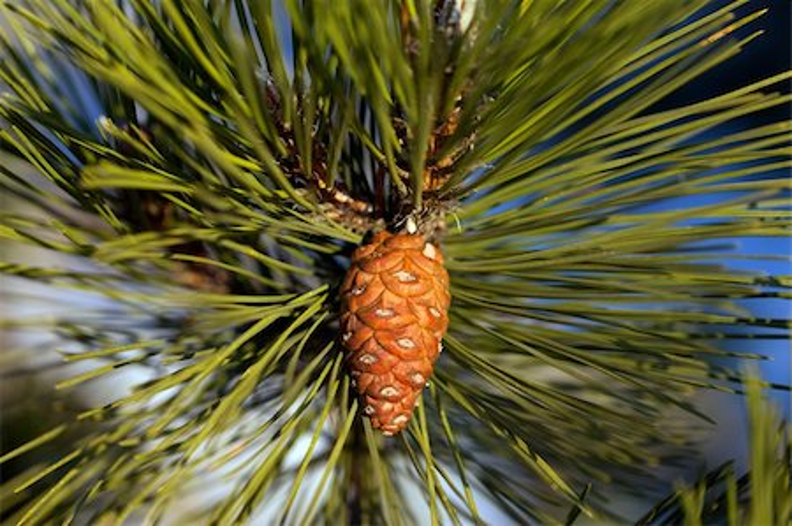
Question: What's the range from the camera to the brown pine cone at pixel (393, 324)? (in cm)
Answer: 41.6 centimetres

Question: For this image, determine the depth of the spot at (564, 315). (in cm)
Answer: 45.2 centimetres

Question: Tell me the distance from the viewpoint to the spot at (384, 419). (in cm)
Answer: 42.0 centimetres

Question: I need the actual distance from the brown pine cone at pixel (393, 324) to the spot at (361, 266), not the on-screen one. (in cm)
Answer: 2.2 centimetres

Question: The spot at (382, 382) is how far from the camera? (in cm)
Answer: 41.6 centimetres

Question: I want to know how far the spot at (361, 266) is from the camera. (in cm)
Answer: 42.2 centimetres

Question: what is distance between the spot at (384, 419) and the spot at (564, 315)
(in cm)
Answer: 7.5 centimetres

